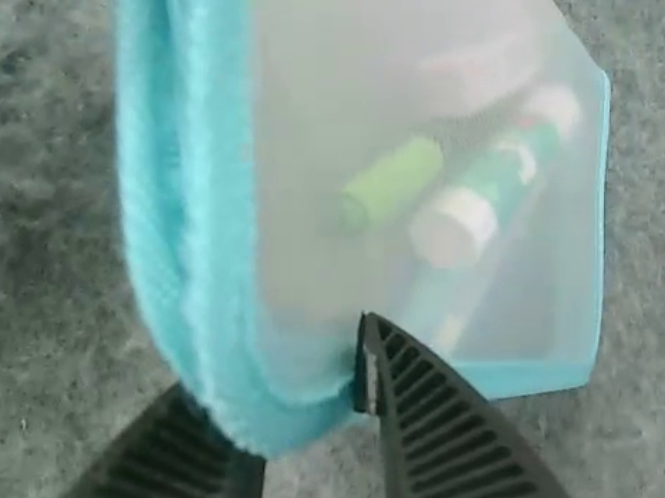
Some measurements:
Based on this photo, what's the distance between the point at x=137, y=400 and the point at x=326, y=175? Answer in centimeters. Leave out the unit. 9.5
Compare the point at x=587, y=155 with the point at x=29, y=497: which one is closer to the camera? point at x=29, y=497
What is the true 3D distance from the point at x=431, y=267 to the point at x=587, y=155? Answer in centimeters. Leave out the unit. 9.5
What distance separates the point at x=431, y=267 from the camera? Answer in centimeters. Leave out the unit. 21.1
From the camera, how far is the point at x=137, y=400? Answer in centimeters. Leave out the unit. 21.1
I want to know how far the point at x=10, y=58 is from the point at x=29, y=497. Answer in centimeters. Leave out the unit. 13.9
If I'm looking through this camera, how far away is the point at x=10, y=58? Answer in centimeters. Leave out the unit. 21.7
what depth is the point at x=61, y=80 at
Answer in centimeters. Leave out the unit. 21.9
